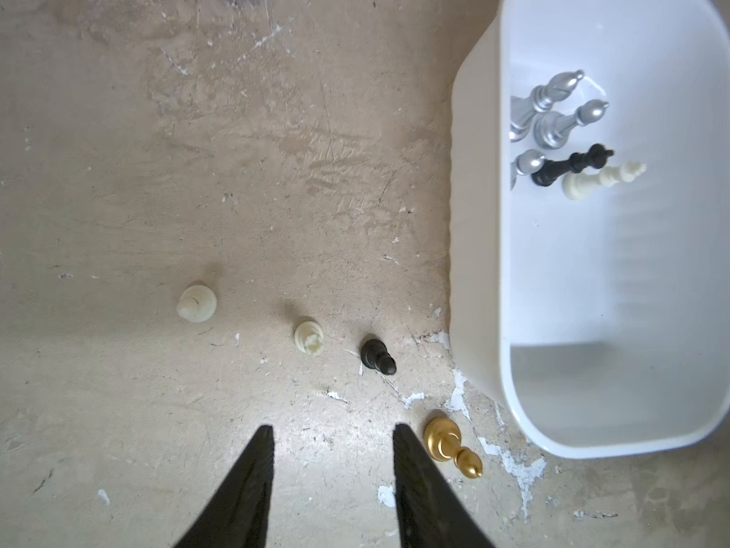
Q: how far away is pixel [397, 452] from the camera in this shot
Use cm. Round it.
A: The camera is separated from pixel [397, 452] by 9 cm.
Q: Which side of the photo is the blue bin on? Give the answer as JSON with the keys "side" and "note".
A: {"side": "right", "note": "The bin is white, not blue."}
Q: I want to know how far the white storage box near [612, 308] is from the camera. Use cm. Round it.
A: From where the picture was taken, the white storage box near [612, 308] is about 25 cm away.
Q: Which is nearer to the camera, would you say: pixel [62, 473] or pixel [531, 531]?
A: Of pixel [62, 473] and pixel [531, 531], the camera is closer to pixel [62, 473].
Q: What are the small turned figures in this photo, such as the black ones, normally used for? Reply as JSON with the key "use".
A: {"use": "playing chess"}
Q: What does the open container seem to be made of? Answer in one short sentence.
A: It seems to be made of plastic.
